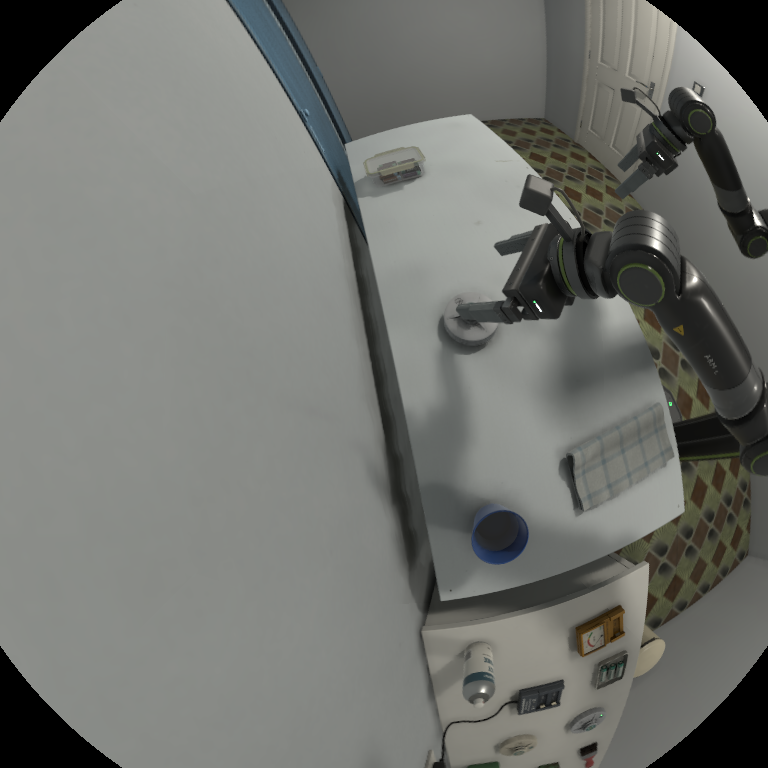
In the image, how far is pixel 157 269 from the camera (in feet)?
0.38

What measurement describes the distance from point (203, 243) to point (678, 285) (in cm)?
35.2

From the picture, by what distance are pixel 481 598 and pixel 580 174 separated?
2864 millimetres

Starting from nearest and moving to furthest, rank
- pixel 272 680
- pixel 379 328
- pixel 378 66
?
pixel 272 680, pixel 379 328, pixel 378 66

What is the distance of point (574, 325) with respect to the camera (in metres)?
0.42

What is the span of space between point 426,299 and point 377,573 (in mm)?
461

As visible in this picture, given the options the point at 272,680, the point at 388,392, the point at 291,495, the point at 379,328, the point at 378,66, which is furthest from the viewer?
the point at 378,66

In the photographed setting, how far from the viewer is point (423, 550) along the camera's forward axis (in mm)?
610

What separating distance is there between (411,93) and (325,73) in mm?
839

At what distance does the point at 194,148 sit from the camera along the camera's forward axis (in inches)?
5.43

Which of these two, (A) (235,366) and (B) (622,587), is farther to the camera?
(B) (622,587)

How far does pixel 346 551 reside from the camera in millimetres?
255

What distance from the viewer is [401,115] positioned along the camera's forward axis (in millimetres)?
1877

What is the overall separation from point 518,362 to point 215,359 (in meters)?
0.43

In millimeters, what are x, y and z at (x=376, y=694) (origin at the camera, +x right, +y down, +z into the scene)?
(-9, 355, 177)

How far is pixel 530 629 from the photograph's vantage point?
33.0 cm

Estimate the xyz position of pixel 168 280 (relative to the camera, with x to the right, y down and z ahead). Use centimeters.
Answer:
(-12.8, -6.2, 12.4)

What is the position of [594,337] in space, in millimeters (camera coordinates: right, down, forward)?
(381, -84, 402)

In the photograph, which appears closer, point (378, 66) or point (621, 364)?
point (621, 364)

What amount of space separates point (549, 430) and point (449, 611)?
0.44 meters

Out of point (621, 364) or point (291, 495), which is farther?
point (621, 364)

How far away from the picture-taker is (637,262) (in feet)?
0.42

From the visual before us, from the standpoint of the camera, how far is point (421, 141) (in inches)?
26.03
